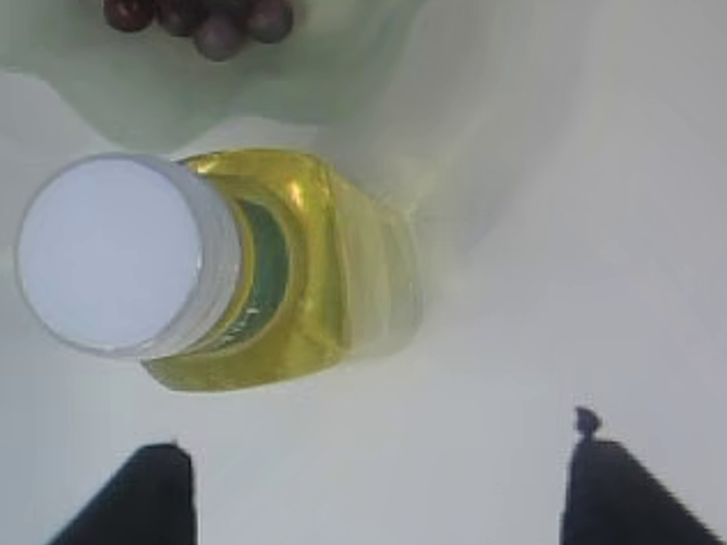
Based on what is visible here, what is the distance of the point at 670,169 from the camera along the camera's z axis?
39.9 centimetres

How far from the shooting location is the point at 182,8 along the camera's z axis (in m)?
0.405

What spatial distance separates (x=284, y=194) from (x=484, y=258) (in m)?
0.146

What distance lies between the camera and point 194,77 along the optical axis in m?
0.407

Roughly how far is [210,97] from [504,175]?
110 millimetres

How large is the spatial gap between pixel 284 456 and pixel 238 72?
142 millimetres

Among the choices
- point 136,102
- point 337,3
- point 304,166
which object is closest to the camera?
point 304,166

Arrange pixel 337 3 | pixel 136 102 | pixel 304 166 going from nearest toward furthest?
pixel 304 166, pixel 136 102, pixel 337 3

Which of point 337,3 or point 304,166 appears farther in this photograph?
point 337,3

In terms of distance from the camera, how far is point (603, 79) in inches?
15.94

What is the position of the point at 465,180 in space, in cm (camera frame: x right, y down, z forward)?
(3.7, -3.4, 41.3)

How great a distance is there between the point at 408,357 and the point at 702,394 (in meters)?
0.103

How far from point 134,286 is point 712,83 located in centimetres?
25.6

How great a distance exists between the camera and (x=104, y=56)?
1.316 ft

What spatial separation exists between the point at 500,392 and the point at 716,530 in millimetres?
86

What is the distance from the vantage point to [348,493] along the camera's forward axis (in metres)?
0.417

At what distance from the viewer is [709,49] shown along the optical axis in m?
0.398

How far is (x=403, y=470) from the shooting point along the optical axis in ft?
1.355

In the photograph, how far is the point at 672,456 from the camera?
0.396 m

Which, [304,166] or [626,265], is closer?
[304,166]

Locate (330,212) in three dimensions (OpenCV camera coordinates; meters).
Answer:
(-0.008, -0.015, 0.286)

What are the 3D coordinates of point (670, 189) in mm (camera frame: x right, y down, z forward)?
(108, -29, 399)

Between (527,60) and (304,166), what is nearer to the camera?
(304,166)
